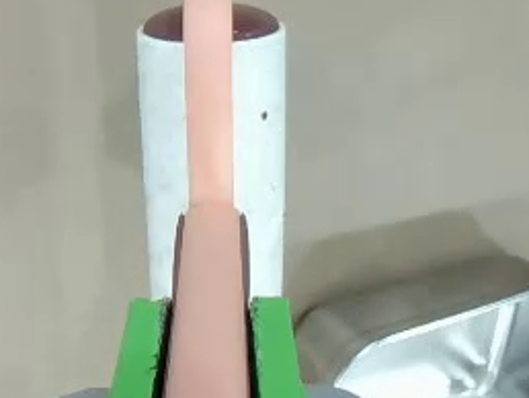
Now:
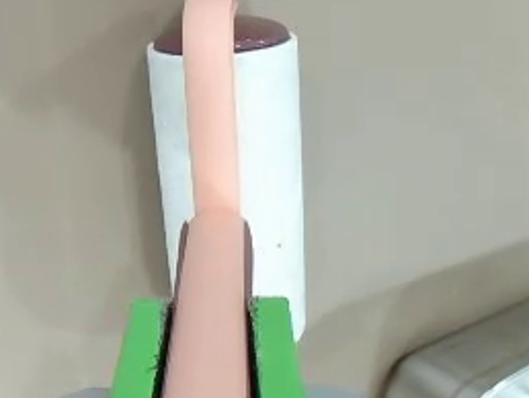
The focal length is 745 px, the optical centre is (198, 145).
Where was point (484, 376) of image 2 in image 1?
[380, 329]
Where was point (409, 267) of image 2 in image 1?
[317, 225]
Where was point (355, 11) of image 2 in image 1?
out of view
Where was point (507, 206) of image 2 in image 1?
[428, 177]
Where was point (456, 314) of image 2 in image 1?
[373, 275]
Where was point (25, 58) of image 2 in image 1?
out of view
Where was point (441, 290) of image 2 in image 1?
[355, 249]
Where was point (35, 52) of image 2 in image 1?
out of view
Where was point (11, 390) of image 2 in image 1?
out of view
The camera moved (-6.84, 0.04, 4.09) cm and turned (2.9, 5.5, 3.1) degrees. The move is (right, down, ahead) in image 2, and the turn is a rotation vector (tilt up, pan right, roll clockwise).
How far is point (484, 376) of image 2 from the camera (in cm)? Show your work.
Match in image 1: (380, 329)
Lens distortion: too large to triangulate
Estimated depth ≈ 30.6 cm
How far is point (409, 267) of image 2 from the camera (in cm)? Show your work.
Match in image 1: (317, 225)
Lens distortion: too large to triangulate
Estimated depth ≈ 32.2 cm
